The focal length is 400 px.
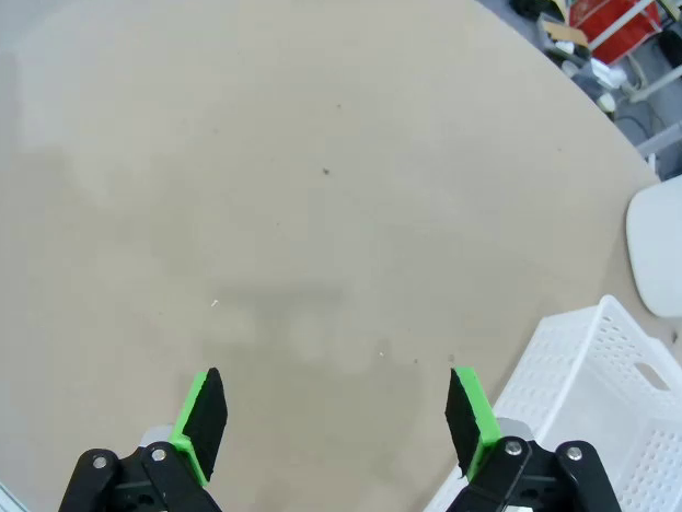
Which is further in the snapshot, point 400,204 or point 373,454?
point 400,204

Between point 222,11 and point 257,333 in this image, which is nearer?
point 257,333

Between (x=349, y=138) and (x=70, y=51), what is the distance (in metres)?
0.250

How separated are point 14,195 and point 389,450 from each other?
32.9cm

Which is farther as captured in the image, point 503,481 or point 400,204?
point 400,204

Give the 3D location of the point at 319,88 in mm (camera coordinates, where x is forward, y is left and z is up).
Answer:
(277, 16, 124)

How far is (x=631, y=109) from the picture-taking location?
1583 mm

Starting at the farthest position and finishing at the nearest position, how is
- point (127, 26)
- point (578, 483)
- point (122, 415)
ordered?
point (127, 26), point (122, 415), point (578, 483)

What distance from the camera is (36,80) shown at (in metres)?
0.239

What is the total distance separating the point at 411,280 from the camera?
0.870ft

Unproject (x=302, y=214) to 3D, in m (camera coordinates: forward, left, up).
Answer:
(0.260, 0.025, 0.027)

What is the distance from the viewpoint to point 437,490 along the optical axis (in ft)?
0.803

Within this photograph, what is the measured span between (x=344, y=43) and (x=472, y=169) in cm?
14.2

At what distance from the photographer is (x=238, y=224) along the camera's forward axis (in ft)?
0.824

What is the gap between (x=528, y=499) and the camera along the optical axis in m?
0.082

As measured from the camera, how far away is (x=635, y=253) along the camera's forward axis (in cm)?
29.7

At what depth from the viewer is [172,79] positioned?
0.259m

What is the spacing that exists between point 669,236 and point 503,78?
20.2 centimetres

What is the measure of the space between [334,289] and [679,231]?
0.941 feet

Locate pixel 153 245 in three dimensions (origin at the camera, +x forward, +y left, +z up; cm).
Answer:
(23.9, 12.1, 0.7)

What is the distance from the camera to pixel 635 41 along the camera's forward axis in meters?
1.325

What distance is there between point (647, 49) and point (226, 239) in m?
2.897

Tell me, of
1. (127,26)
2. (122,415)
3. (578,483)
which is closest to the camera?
(578,483)
